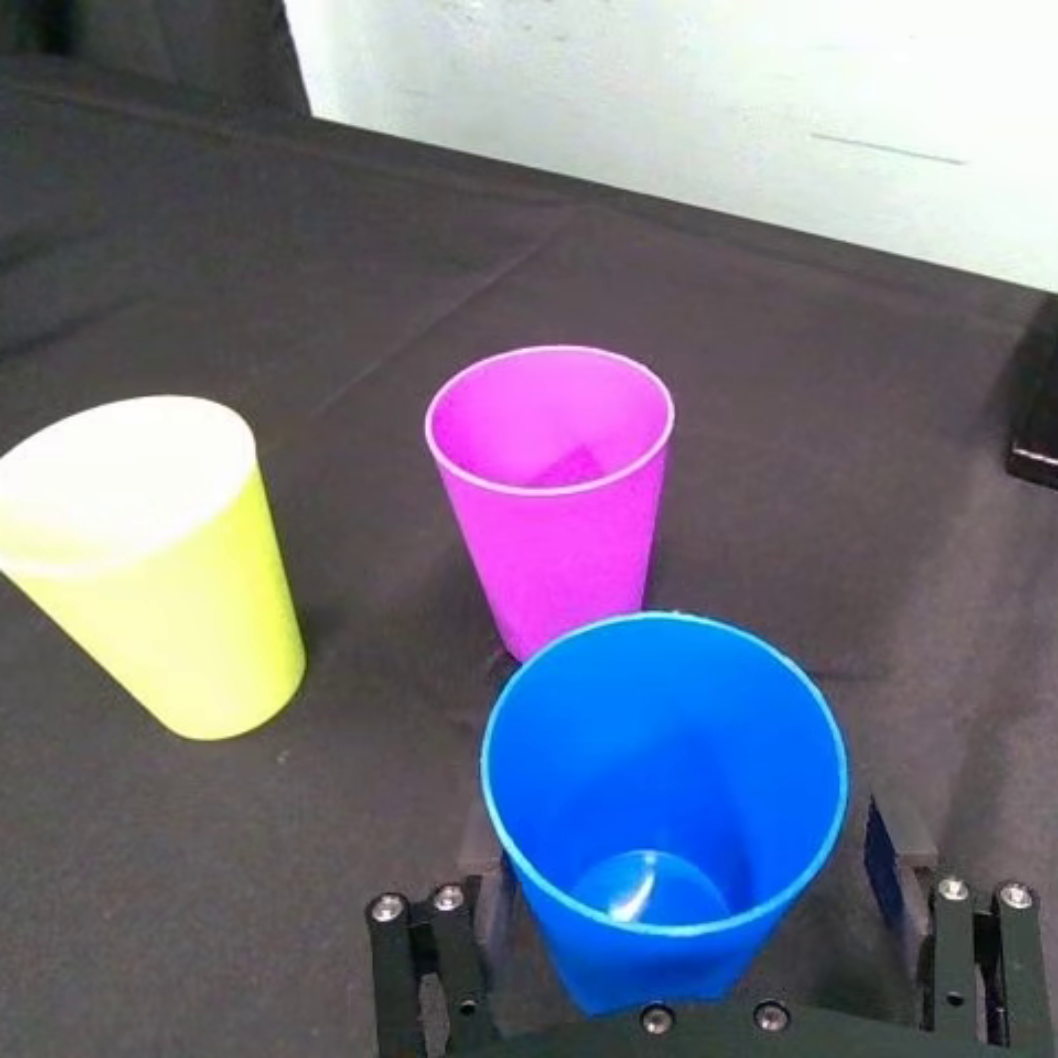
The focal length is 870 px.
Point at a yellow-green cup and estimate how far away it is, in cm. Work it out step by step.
Position in the image: (126, 516)
Edges: (47, 427), (302, 664)
Size in the image = √((302 − 47)² + (664 − 427)²) = 348 px
Physical size ≈ 9.1 cm
Depth = focal length × physical size ÷ size in the image = 870 × 9.1 ÷ 348 = 22.8 cm
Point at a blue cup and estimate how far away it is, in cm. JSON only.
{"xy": [679, 843], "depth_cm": 20.7}
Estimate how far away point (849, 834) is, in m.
0.229
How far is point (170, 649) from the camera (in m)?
0.213
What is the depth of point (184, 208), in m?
0.505
